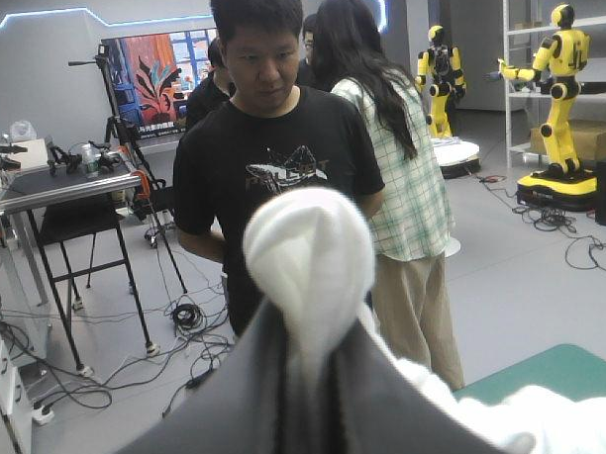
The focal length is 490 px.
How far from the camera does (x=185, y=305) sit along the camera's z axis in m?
3.188

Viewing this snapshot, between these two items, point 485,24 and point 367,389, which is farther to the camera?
point 485,24

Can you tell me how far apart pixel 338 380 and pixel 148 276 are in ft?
12.756

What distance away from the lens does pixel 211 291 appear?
11.150 ft

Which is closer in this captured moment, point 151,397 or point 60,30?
point 151,397

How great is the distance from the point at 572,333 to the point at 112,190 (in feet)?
7.837

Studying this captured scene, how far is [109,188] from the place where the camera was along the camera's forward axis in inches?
96.61

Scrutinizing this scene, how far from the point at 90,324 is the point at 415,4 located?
4.348 meters

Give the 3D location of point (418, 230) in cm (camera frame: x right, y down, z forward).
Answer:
(33.9, 1.1, 144.5)

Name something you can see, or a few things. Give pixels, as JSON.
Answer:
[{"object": "T-shirt", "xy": [308, 243]}]

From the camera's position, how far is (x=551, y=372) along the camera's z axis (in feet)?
3.188

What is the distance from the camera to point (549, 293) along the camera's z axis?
285.4 centimetres

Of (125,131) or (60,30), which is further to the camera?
(60,30)

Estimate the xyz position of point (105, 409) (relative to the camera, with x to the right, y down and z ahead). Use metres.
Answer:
(-0.929, 0.860, 2.384)

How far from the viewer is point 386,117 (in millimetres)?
1306

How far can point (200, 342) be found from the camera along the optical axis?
2.813 m

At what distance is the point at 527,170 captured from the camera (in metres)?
5.146

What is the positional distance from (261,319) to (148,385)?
8.689 ft
